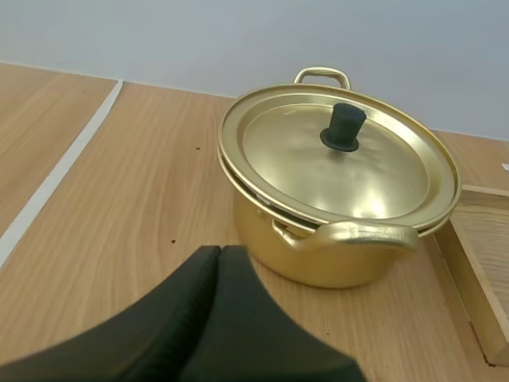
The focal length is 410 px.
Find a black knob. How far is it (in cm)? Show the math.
Pixel: (345, 126)
Edges: (336, 149), (350, 104)
Size in the image = √((350 − 336)² + (149 − 104)²) = 47 px
Physical size ≈ 3.2 cm
Depth = focal length × physical size ÷ size in the image = 410 × 3.2 ÷ 47 = 27.9 cm
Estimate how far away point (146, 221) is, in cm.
30.5
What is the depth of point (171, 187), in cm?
34.3
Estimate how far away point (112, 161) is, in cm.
35.7
